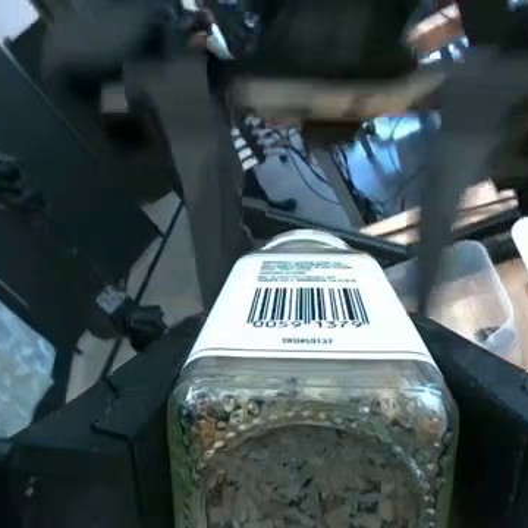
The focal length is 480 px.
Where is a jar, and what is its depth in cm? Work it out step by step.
Location: (313, 411)
Edge pixels: (179, 379), (442, 379)
Apparent size = 442 - 179 = 263 px
Physical size: about 3.8 cm
Depth = focal length * physical size / apparent size = 480 * 3.8 / 263 = 6.9 cm
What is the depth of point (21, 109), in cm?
287.7
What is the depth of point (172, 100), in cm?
14.2
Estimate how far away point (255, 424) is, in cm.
6.5
